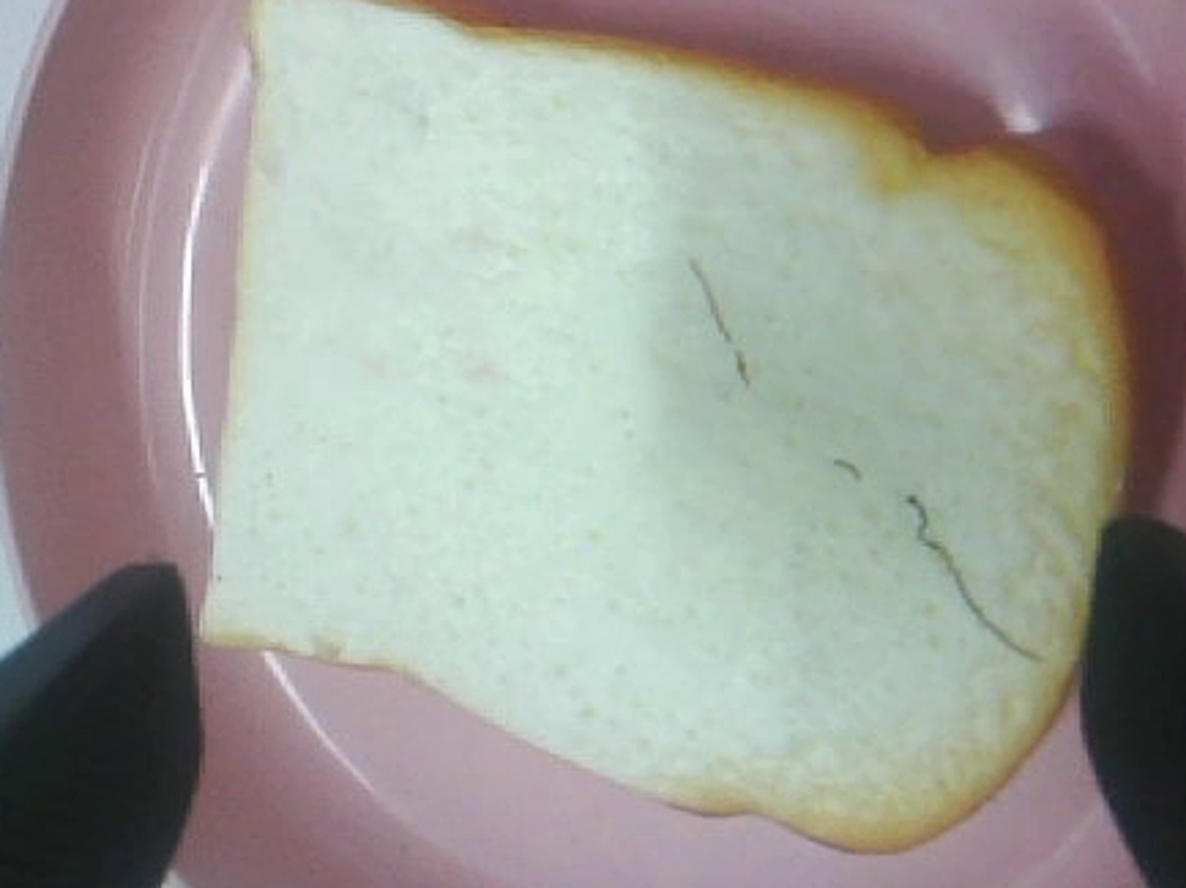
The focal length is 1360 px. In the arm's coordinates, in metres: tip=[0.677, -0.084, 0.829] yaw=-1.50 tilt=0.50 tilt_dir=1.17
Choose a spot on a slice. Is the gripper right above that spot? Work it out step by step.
Slice: pixel (679, 411)
Where the gripper would land: (814, 473)
Error right in the image: about -0.020 m
Error up in the image: about 0.005 m
Image right, in the arm's axes = (cos(yaw), sin(yaw)) = (cos(-1.50), sin(-1.50)) = (0.071, -0.997)
Image up, in the arm's axes = (-sin(yaw), cos(yaw)) = (0.997, 0.071)
Move = error right * image right + error up * image up = -0.020 * (0.071, -0.997) + 0.005 * (0.997, 0.071) = (0.004, 0.020) m
Goal = tip + move = (0.677, -0.084) + (0.004, 0.020) = (0.681, -0.064) m
Length of the move = sqrt(0.004^2 + 0.020^2) = 0.02040 m
Lined up (within 0.02 m)? 0.02040 >= 0.02, so no
